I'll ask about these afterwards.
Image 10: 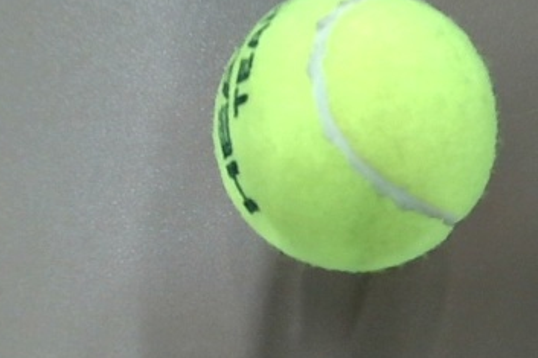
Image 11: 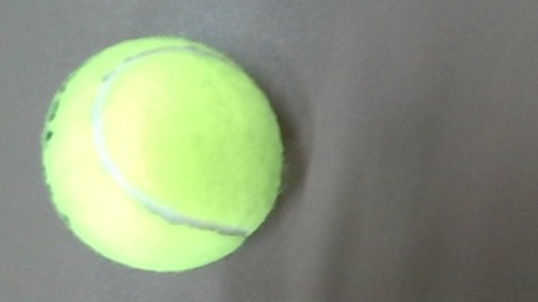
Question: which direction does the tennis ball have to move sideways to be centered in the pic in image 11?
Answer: right

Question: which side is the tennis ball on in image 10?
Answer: right

